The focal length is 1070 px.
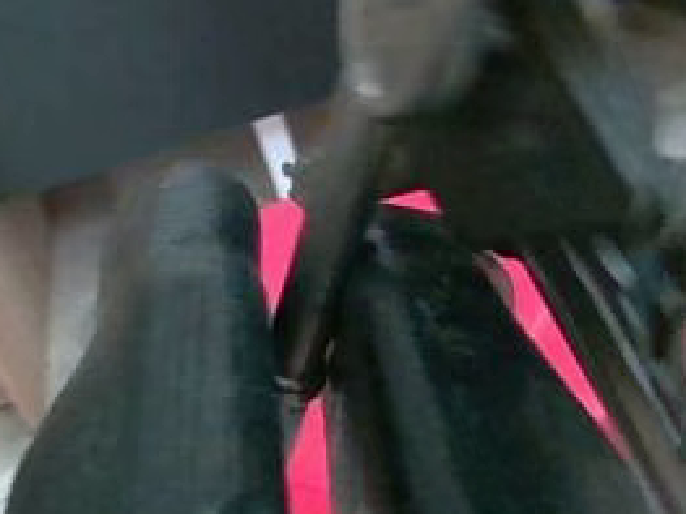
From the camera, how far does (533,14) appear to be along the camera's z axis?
0.098m

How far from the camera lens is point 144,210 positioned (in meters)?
0.097

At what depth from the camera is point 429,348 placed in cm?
7.7

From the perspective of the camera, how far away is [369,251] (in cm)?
9.0
